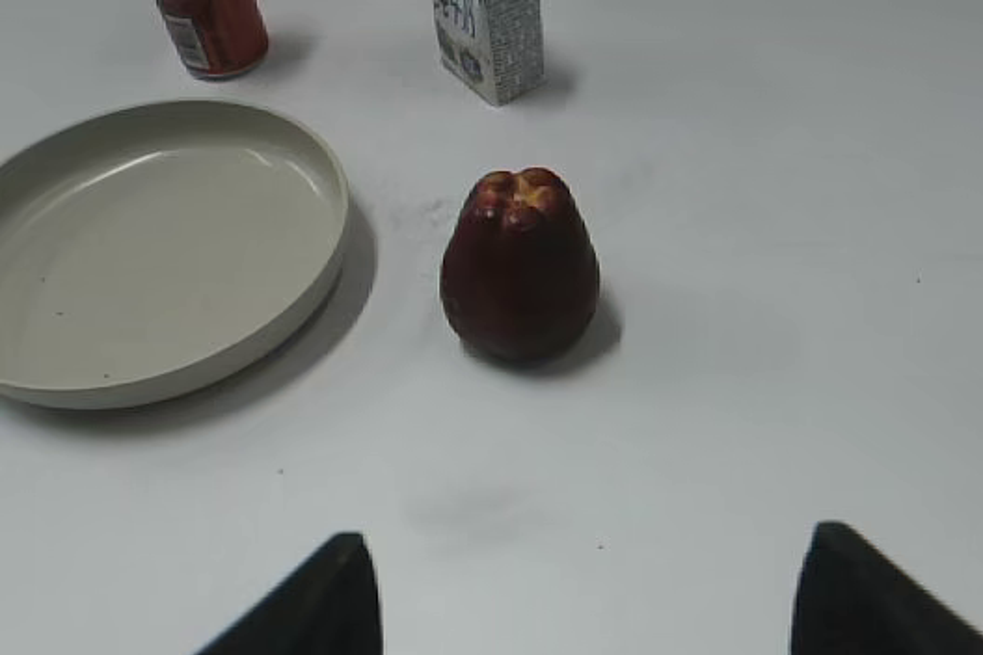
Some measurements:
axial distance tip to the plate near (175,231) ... 38 cm
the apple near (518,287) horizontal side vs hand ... Left
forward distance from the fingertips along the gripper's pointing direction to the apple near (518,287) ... 26 cm
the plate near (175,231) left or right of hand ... Left
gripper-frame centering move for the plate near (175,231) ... Left: 21 cm; down: 4 cm
